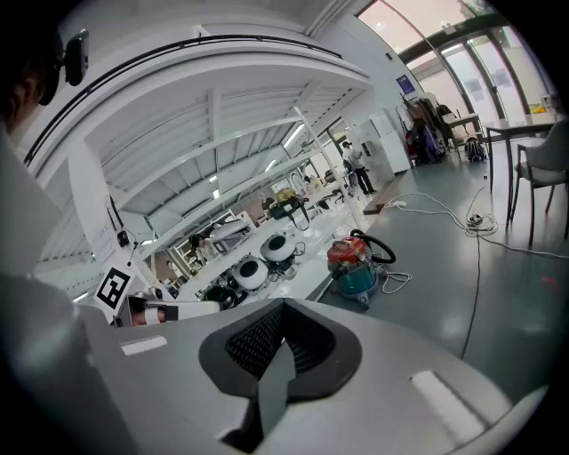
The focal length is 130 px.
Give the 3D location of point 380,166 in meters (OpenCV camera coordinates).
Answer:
(2.691, -1.799, 3.064)

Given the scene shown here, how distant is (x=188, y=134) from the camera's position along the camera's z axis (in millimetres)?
1592

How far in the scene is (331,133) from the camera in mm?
4129

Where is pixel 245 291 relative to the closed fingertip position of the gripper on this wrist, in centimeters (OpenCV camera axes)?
(-34.5, 49.5, 103.7)

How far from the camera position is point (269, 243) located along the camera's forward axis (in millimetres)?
1304

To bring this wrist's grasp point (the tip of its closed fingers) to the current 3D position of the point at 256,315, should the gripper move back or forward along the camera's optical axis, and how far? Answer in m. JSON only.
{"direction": "back", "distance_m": 0.029}

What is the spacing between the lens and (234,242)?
121.4 cm

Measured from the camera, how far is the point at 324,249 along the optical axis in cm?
200.7

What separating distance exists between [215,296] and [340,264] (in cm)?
108.1

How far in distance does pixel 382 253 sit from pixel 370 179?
11.047 ft

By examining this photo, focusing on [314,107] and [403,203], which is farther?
[314,107]

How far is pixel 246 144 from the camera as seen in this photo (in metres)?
1.259

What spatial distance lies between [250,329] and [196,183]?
1703 millimetres

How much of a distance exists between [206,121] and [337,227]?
97.75 inches

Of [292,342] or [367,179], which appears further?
[367,179]

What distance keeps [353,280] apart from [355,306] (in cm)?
22.6

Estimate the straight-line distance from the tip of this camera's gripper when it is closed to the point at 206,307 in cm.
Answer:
11.8

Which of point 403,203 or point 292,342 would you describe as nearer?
point 292,342

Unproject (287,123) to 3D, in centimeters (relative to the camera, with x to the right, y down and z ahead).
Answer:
(3.4, -113.2, 118.5)

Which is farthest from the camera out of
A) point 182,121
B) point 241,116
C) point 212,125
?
point 241,116

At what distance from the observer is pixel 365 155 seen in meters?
3.258

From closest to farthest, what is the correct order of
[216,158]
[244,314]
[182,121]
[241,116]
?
[244,314], [216,158], [182,121], [241,116]

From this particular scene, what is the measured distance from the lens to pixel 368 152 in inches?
123.19

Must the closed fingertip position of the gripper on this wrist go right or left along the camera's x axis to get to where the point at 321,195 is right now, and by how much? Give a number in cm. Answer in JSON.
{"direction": "right", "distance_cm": 38.4}

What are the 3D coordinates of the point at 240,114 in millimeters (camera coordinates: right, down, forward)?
(-783, -2091, 1891)

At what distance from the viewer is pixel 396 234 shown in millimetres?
1204

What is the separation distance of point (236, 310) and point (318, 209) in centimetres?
205.5
